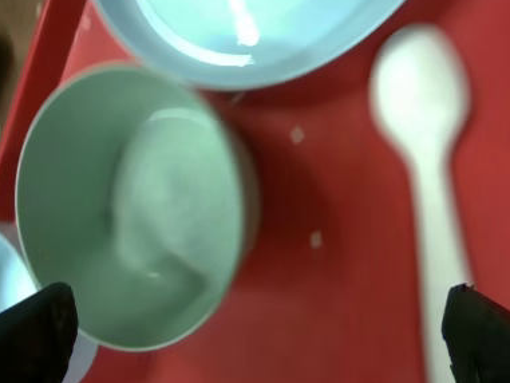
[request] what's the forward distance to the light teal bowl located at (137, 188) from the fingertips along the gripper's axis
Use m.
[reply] 0.130 m ahead.
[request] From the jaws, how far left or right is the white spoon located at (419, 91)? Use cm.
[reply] Probably 6.3 cm right.
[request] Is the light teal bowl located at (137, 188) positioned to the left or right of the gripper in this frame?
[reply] Confirmed: left.
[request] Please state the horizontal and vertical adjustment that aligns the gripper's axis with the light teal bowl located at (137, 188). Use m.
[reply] Shift 0.066 m left and 0.045 m down.
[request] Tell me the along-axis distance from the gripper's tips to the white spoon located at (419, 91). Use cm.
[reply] Roughly 9.4 cm ahead of the tips.
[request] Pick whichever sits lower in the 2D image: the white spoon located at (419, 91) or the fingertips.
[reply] The fingertips are lower in the 2D image.
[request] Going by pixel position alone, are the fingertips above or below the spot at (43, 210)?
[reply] In the photo, the fingertips are below the spot at (43, 210).
